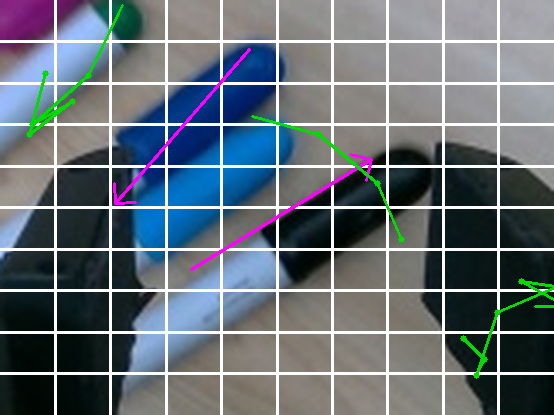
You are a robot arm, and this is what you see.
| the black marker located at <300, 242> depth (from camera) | 0.19 metres. |
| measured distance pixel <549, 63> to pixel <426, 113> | 0.04 metres. |
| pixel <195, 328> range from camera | 0.19 metres. |
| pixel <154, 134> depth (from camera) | 0.18 metres. |
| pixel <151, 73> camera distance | 0.20 metres. |
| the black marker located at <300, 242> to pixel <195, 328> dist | 0.03 metres. |
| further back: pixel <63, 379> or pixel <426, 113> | Pixel <426, 113>. |
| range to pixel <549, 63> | 0.21 metres. |
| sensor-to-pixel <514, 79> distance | 0.21 metres. |
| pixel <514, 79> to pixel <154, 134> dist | 0.10 metres. |
